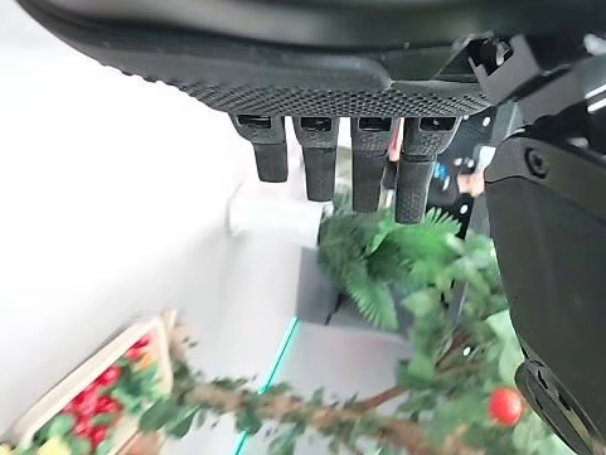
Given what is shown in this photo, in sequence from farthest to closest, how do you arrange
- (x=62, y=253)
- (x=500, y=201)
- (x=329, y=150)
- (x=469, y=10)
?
(x=62, y=253), (x=329, y=150), (x=500, y=201), (x=469, y=10)

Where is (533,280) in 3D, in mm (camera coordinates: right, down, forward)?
(47, 11, 74)

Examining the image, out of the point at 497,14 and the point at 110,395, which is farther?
the point at 110,395

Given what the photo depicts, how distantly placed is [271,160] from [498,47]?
0.110 meters

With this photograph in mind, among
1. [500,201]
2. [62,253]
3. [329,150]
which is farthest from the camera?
[62,253]

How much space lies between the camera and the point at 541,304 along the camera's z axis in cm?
7.4

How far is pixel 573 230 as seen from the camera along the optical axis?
0.195 ft

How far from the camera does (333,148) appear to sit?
0.163m

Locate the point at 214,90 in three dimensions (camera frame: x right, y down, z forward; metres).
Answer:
(-0.017, -0.027, 0.079)

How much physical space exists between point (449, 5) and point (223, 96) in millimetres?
53

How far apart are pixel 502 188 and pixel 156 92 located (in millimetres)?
1369

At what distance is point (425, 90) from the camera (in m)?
0.081

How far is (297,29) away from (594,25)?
37mm

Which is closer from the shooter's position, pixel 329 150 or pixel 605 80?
pixel 605 80

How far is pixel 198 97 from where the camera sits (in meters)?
0.083

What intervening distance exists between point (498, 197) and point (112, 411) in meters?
1.266

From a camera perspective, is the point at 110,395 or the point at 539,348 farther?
the point at 110,395

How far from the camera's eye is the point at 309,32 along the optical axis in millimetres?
50

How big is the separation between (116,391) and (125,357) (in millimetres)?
92

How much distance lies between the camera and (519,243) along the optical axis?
0.074 m

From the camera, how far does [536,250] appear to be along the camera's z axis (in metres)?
0.070

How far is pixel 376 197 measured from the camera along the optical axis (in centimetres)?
18.6

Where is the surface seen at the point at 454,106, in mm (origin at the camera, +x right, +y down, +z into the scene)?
(37, -29, 90)
